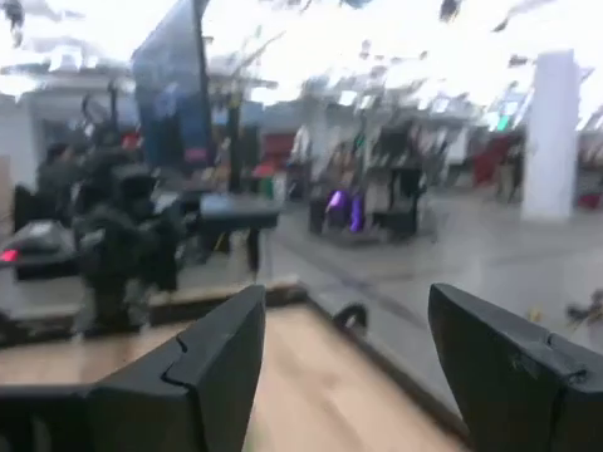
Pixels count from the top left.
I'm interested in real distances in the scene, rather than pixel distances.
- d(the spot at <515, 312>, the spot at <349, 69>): 13.5ft
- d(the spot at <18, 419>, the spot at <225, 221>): 3.8ft
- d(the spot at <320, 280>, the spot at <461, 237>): 7.7ft
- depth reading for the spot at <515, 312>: 9.5ft
